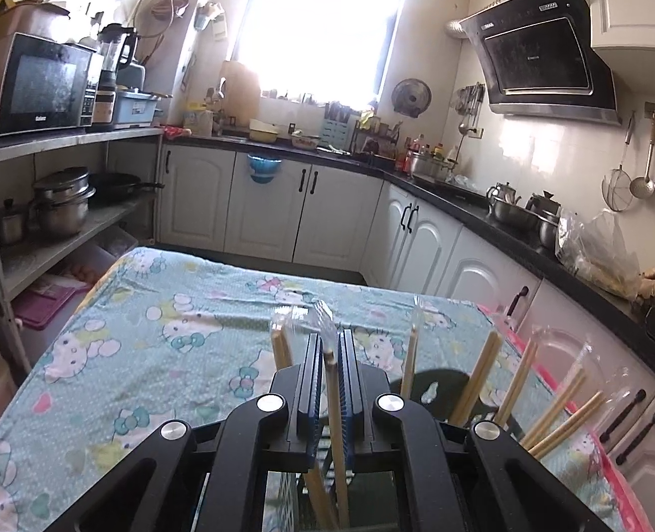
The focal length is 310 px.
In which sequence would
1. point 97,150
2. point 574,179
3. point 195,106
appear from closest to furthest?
1. point 574,179
2. point 97,150
3. point 195,106

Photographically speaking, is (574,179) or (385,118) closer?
(574,179)

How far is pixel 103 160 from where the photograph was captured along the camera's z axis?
1.321 m

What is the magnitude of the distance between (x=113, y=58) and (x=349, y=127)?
160.3 cm

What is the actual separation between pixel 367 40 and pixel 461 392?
8.020 feet

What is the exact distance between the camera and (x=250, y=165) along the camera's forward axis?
1525 millimetres

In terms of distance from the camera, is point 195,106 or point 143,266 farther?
point 195,106

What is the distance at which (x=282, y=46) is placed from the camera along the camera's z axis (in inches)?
70.96

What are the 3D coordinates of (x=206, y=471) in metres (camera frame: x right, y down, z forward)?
(-0.031, 0.052, 0.061)

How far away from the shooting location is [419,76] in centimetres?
191.3

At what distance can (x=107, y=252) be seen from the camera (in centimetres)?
103.7

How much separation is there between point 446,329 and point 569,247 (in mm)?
329

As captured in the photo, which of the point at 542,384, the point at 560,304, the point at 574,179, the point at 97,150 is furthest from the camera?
the point at 97,150

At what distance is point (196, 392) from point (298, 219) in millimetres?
1463

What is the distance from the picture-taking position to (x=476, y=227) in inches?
32.86

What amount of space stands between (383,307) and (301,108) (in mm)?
1838

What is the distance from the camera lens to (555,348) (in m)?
0.511

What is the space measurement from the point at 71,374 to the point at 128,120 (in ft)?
4.199

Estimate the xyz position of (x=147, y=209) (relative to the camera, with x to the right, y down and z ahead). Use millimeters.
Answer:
(-990, -313, 1478)

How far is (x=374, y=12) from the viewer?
1.757 m

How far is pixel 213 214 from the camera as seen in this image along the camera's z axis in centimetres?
162.0

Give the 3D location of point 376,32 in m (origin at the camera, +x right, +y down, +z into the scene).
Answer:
(0.373, -1.764, 1.830)

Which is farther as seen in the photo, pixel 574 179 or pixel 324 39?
pixel 324 39
